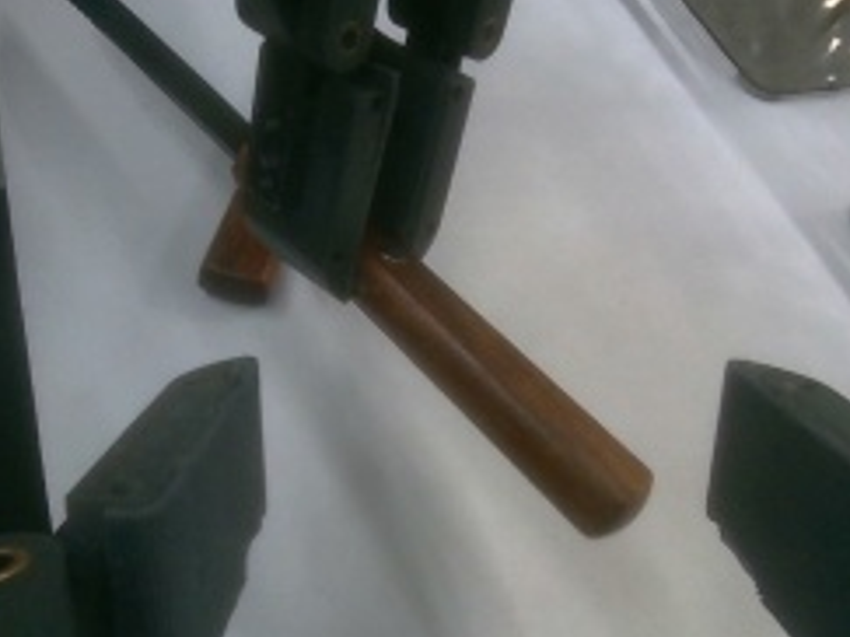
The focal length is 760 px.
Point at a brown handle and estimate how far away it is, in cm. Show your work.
Pixel: (540, 428)
Endpoints: (467, 415), (524, 358)
Span in the image = √((524 − 467)² + (415 − 358)²) = 81 px
True span ≈ 1.3 cm
Depth = focal length × true span / span in the image = 760 × 1.3 / 81 = 12.2 cm
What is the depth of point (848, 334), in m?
0.217
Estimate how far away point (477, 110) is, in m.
0.232
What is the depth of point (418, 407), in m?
0.172
